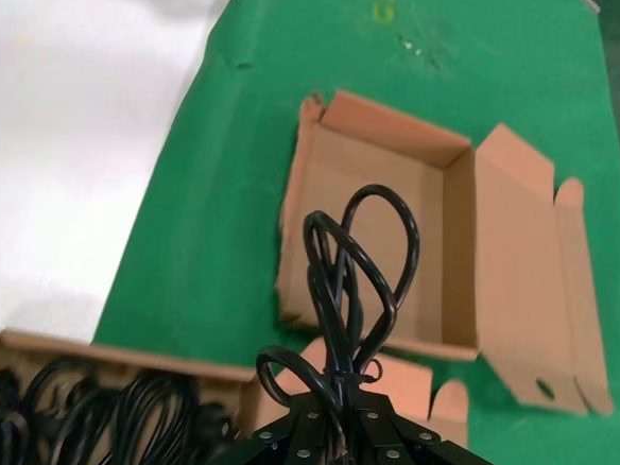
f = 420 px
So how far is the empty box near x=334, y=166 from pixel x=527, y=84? ~38.7 cm
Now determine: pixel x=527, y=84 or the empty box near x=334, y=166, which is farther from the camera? Pixel x=527, y=84 lies farther out.
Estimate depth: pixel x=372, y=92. Close to 53.2 cm.
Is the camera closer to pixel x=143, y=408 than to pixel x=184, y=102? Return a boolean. true
